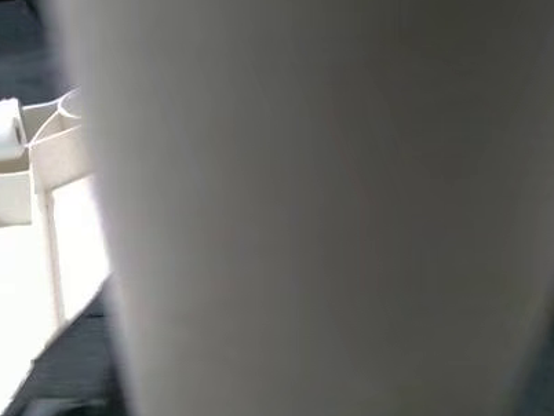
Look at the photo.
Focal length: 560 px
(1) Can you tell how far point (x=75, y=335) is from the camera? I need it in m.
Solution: ~0.070 m
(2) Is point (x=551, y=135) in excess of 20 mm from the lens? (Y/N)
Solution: Y
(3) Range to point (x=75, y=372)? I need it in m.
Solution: ~0.065 m
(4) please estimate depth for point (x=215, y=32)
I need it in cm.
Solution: ~4.2 cm
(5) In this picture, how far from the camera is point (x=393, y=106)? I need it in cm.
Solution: ~4.2 cm
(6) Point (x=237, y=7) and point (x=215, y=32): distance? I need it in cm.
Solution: ~0.3 cm
